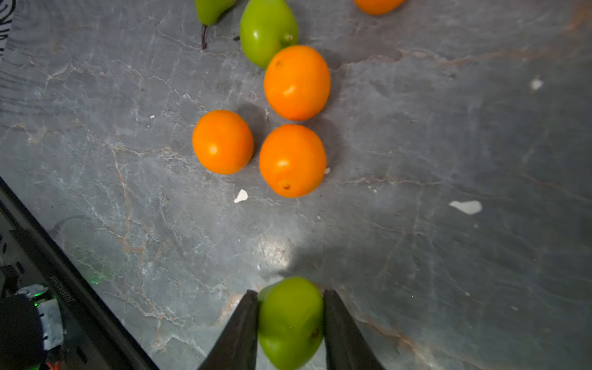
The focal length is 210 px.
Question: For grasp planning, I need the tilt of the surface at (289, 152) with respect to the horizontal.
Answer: 15 deg

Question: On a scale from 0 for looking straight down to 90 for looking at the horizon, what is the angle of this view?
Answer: 18 deg

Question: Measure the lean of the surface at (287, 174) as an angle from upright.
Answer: 68 deg

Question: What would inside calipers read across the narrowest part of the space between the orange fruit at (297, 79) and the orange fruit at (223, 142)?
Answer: 0.018 m

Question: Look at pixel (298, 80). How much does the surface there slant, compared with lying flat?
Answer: 19 deg

